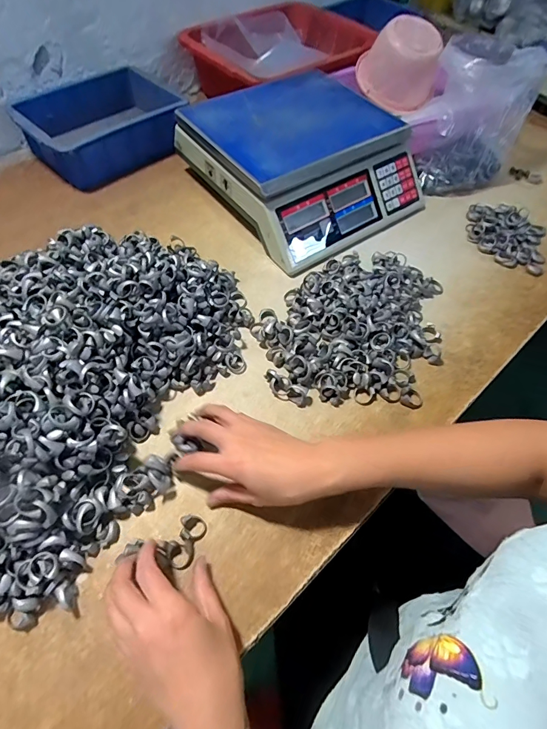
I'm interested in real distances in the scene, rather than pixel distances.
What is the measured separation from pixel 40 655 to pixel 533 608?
1.166 feet

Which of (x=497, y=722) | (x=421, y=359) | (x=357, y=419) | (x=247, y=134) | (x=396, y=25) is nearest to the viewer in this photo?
(x=497, y=722)

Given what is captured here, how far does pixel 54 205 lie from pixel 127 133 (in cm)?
16.1

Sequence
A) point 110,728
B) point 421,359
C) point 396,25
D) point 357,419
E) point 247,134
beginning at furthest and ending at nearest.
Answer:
point 396,25 → point 247,134 → point 421,359 → point 357,419 → point 110,728

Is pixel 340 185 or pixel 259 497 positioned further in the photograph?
pixel 340 185

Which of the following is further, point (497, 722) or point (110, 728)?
point (110, 728)

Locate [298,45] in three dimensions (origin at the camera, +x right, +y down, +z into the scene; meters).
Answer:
(0.044, -0.571, 0.723)

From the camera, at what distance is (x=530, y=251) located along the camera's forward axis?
2.027 ft

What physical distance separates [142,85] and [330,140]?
1.342 feet

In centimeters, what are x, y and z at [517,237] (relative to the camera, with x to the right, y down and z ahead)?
(37.7, -19.6, 62.5)

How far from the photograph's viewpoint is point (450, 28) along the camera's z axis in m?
1.12

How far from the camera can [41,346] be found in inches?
15.20

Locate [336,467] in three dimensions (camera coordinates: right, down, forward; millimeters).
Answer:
(55, 89, 349)

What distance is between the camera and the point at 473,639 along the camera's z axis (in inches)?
8.53

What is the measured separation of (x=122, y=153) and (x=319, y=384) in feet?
1.65

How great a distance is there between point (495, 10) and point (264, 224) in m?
1.01

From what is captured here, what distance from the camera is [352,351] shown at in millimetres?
481

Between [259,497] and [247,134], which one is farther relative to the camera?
[247,134]

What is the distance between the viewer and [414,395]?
1.532 feet

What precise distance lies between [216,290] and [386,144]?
13.86 inches

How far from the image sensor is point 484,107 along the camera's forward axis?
2.176 ft

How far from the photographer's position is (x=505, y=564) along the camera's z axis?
0.24 meters

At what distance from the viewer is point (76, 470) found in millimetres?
356
